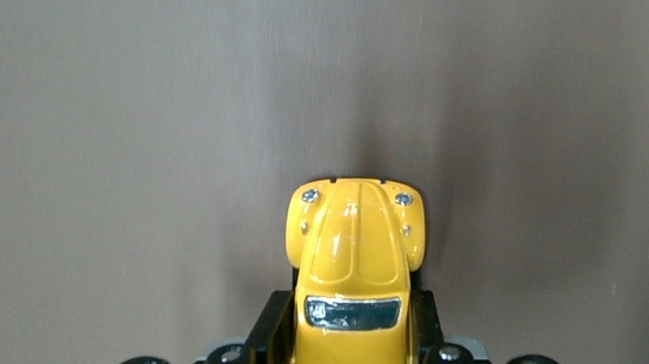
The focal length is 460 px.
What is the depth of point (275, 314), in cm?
13.9
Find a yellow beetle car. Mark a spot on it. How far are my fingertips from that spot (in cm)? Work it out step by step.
Where the fingertips would meet: at (351, 315), depth ≈ 16.4 cm
Yellow beetle car: at (356, 231), depth ≈ 14.2 cm
Forward = object depth - fingertip depth = 14.2 - 16.4 = -2.2 cm
Right of the fingertips ≈ 0.3 cm
Down from the fingertips ≈ -3.5 cm
Total distance = √(forward² + right² + down²) = √((-2.2)² + 0.3² + (-3.5)²) = 4.1 cm
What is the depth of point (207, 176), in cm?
16.0
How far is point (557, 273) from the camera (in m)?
0.165
